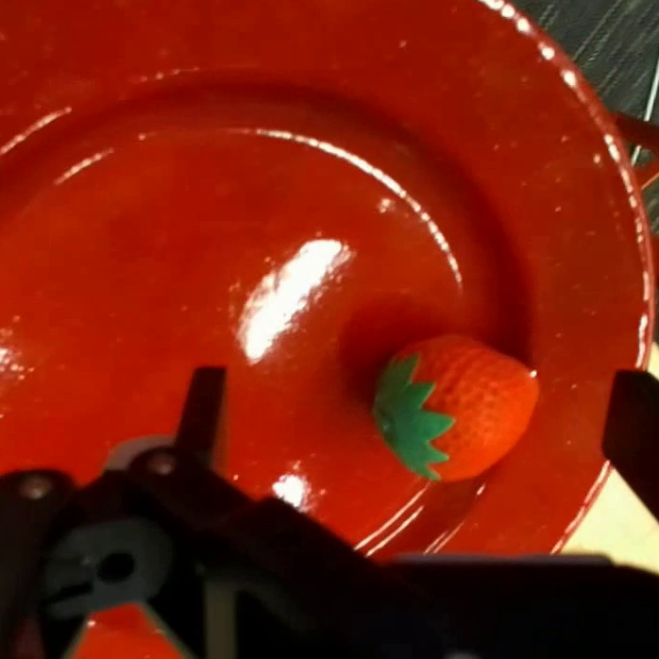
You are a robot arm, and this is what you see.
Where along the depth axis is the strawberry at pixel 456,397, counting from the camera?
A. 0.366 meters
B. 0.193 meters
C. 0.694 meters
B
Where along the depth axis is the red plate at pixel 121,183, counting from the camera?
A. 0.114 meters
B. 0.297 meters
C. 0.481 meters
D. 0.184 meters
D
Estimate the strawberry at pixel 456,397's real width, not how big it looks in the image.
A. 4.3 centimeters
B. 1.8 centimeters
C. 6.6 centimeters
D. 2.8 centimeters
A
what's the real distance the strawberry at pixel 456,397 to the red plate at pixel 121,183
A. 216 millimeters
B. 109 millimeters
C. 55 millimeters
B
